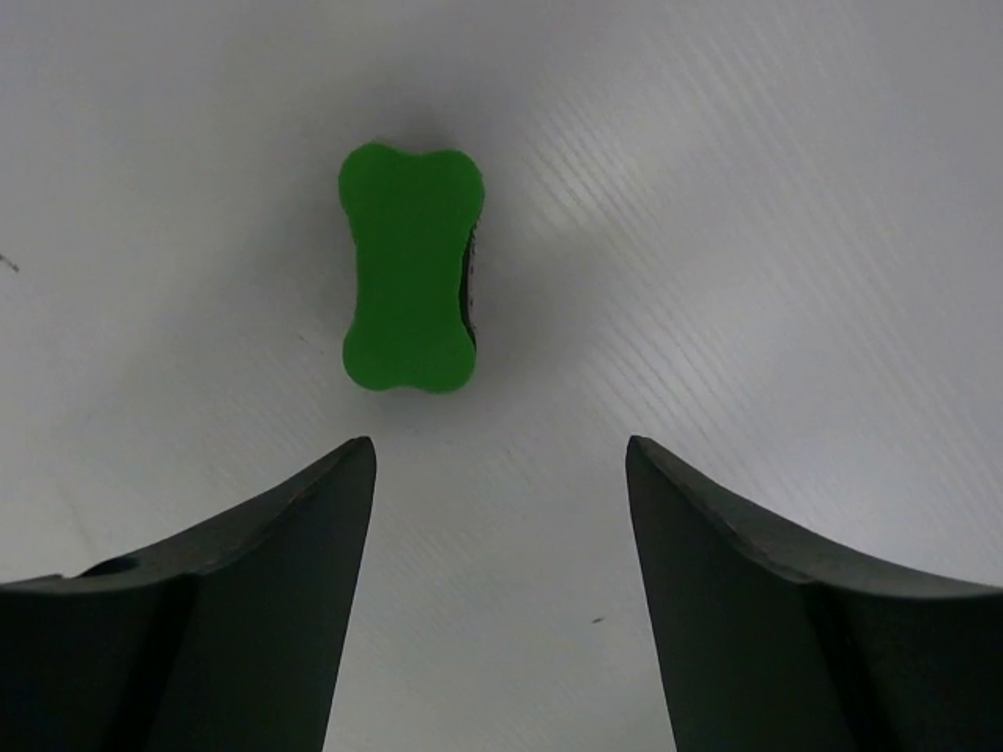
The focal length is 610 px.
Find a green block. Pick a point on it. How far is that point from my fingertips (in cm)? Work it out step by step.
Where the fingertips would meet: pixel (497, 456), depth ~ 14.9 cm
Green block: pixel (412, 204), depth ~ 16.9 cm
Forward = object depth - fingertip depth = 16.9 - 14.9 = 2.0 cm
Right of the fingertips ~ -2.4 cm
Down from the fingertips ~ -6.7 cm
Distance = sqrt(forward**2 + right**2 + down**2) = sqrt(2.0**2 + (-2.4)**2 + (-6.7)**2) = 7.4 cm
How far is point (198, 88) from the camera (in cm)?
17.7
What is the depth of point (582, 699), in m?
0.25
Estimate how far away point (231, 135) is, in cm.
18.0
